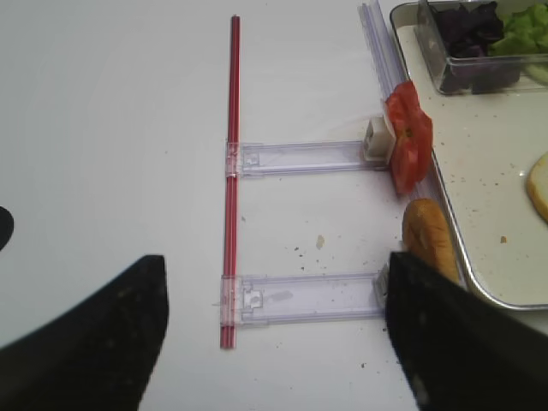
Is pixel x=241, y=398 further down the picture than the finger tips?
Yes.

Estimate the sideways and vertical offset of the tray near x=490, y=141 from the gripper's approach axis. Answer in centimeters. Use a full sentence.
In the gripper's frame, pointing the fingers straight at the tray near x=490, y=141 calls for a shift of 21.1 cm to the right and 3.9 cm down.

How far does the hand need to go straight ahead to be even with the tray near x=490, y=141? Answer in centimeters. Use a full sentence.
Along where the gripper points, the separation between its tips and the tray near x=490, y=141 is 29.2 cm.

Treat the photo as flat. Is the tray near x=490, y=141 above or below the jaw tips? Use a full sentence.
In the photo, the tray near x=490, y=141 is above the jaw tips.

